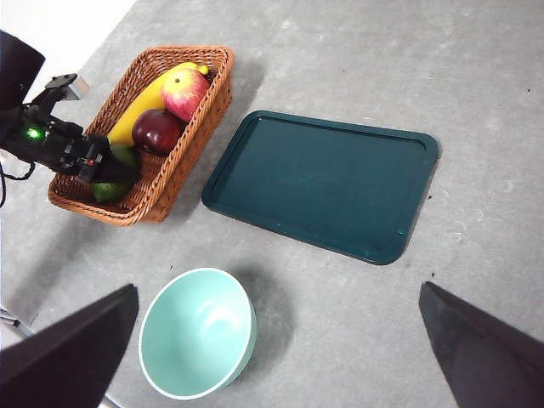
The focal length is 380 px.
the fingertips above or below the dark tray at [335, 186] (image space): Below.
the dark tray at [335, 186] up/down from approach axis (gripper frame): Down by 72 millimetres.
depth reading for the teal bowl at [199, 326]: 424 millimetres.
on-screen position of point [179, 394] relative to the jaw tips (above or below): Below.
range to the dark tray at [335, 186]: 447 millimetres.
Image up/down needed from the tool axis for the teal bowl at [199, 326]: Down.
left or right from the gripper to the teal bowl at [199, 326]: Left.
